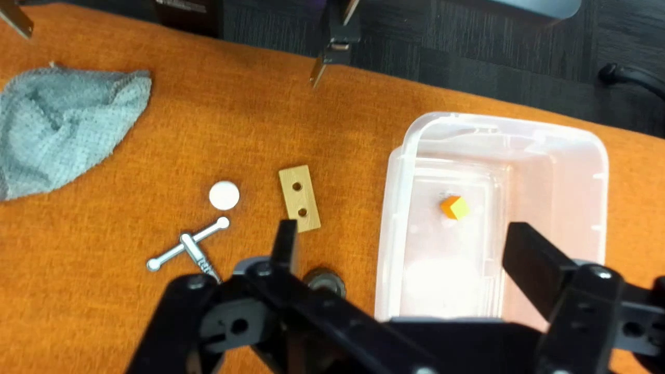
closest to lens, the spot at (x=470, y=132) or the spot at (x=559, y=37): spot at (x=470, y=132)
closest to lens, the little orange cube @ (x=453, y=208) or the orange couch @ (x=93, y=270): orange couch
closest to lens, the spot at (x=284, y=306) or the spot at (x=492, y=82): spot at (x=284, y=306)
